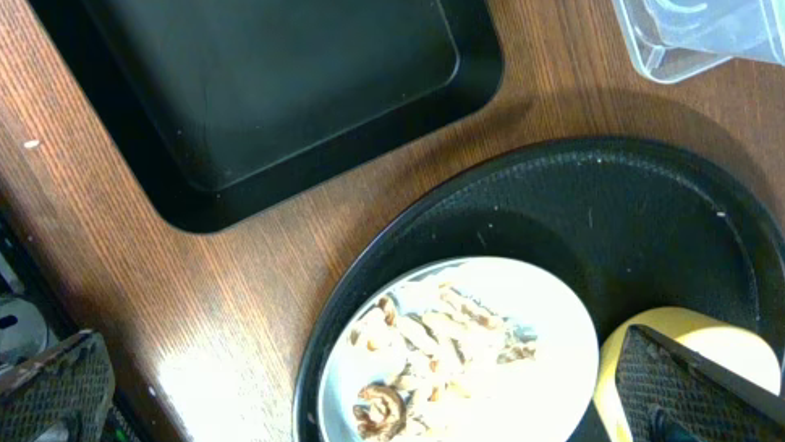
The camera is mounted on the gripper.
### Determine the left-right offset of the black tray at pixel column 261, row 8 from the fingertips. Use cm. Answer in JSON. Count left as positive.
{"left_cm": 5.6}

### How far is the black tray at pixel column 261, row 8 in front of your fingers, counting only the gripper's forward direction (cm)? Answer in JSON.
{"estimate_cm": 21.4}

